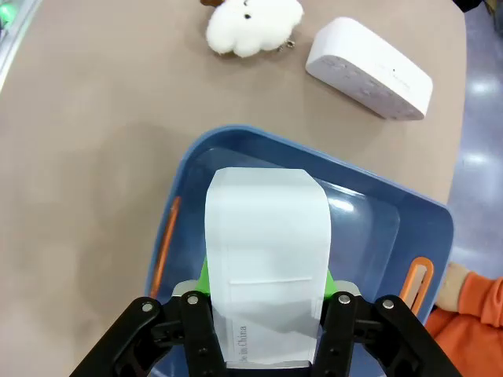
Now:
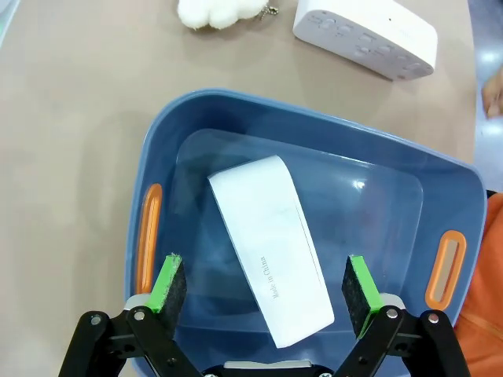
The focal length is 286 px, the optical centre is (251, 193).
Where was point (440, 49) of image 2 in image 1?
[433, 93]
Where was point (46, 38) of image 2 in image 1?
[74, 35]
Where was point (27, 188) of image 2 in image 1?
[42, 179]
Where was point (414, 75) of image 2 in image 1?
[406, 118]
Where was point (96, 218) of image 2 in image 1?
[107, 216]
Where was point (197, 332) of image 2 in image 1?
hidden
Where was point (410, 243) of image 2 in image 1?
[383, 264]
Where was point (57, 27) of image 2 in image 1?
[86, 26]
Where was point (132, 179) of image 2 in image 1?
[146, 184]
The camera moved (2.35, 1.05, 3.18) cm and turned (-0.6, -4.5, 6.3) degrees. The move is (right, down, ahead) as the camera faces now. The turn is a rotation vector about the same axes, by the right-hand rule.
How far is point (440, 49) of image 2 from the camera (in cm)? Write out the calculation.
In image 1: (433, 93)
Lens distortion: too large to triangulate
Depth ≈ 27.9 cm
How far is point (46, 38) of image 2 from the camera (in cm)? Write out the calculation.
In image 1: (74, 35)
Lens distortion: too large to triangulate
Depth ≈ 19.9 cm
